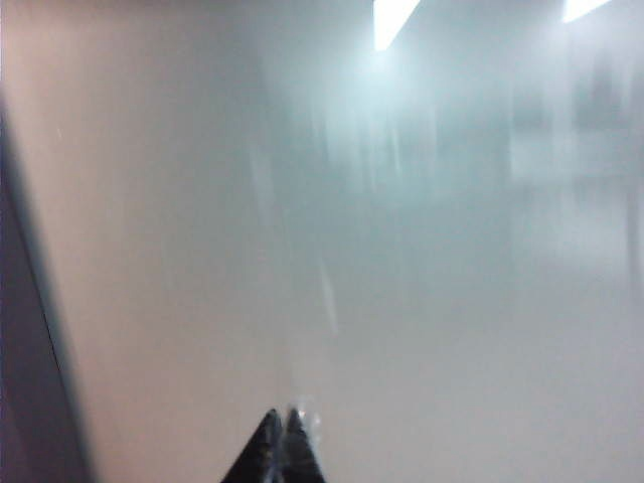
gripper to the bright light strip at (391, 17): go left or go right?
right
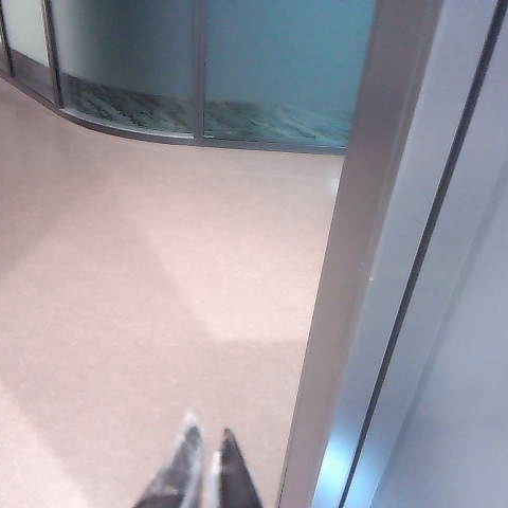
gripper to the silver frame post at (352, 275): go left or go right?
right
